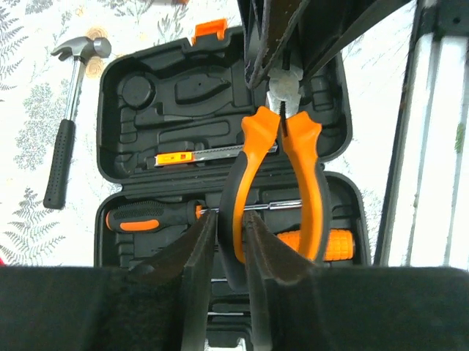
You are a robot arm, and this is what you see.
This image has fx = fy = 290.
Which side of the utility knife seen at x=190, y=156 is the inner side, facing the orange-handled pliers seen at x=297, y=168, in the image, right or left?
right
If my eyes are on the utility knife seen at x=190, y=156 and I'm where the camera is, should I glance left or right to spot the orange-handled pliers seen at x=297, y=168?
right
Which half of the picture (left or right) would you mask so that the part of the open black tool case seen at x=146, y=124 disappears?
left
